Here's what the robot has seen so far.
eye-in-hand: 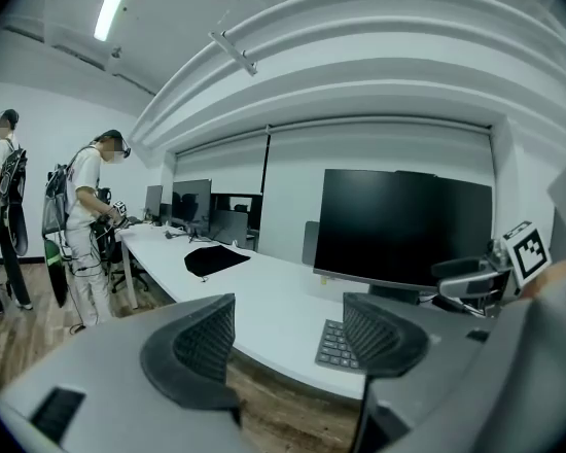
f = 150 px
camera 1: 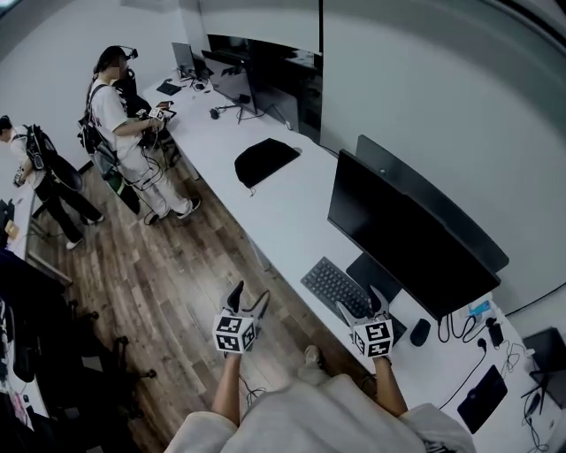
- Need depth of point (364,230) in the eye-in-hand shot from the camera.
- Looks like 40.4 cm.
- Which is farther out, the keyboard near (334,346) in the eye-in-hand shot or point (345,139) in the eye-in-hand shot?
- That's point (345,139) in the eye-in-hand shot.
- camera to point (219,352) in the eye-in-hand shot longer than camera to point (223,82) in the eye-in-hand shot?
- No.
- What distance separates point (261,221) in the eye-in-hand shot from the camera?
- Depth: 132.2 cm.
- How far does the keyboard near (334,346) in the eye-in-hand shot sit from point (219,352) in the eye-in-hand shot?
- About 32.7 cm apart.
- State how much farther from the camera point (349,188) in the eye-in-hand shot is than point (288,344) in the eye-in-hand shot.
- Point (349,188) in the eye-in-hand shot is farther by 10.8 cm.
